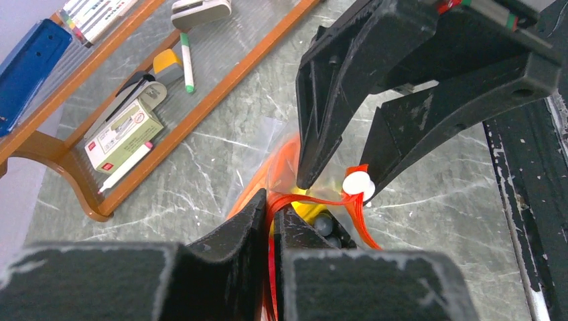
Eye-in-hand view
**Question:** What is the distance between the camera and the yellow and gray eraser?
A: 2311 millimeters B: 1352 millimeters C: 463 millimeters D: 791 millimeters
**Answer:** C

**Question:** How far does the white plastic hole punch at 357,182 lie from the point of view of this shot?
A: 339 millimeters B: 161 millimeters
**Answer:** B

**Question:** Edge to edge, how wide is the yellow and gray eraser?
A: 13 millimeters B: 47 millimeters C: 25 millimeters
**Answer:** B

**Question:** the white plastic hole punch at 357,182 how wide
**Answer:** 18 millimeters

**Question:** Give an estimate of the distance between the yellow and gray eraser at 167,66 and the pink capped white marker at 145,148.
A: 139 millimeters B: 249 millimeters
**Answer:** A

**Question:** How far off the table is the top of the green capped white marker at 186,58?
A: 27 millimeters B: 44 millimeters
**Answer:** A

